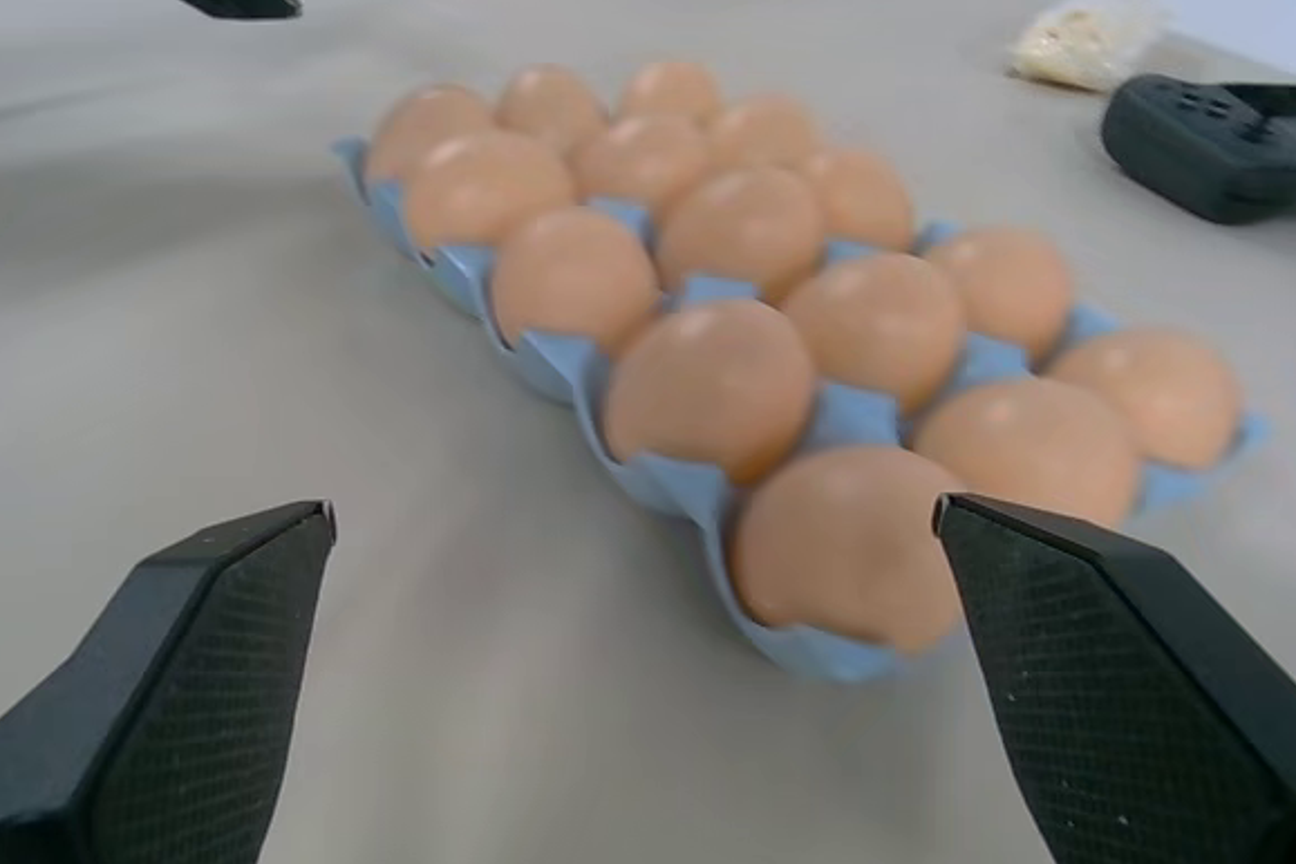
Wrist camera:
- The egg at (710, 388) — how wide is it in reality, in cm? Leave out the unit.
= 4.3
